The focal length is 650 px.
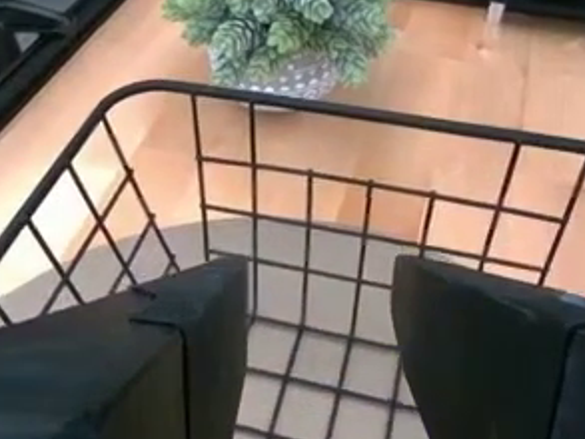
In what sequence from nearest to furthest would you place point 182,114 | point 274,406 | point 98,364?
point 98,364, point 274,406, point 182,114

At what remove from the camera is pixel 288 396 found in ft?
1.039

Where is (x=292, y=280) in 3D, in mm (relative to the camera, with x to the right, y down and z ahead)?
(-1, 34, 367)

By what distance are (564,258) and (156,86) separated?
0.787ft

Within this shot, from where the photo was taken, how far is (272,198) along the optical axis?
402 millimetres

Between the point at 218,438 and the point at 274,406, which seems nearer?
the point at 218,438

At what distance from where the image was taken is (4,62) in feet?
1.646

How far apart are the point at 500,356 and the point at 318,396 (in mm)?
248

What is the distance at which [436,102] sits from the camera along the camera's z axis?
1.469 feet

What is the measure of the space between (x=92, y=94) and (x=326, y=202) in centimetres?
19.9

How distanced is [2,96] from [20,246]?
131 millimetres

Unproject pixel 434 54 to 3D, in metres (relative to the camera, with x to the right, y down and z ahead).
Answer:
(0.106, -0.124, 0.484)

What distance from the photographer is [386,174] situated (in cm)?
41.2

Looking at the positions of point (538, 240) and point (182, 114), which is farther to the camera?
point (182, 114)

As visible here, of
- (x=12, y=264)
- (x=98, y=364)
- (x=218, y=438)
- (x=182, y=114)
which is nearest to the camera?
(x=98, y=364)

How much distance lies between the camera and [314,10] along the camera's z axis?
33.7 centimetres

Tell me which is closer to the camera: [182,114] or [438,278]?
[438,278]

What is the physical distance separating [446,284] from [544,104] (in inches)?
15.52

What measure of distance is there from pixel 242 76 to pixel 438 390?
31.1 centimetres

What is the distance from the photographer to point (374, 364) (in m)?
0.327

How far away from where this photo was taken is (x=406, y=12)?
52.2 cm

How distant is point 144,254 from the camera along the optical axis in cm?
37.3

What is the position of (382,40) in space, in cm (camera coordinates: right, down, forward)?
(5.2, -10.5, 37.7)
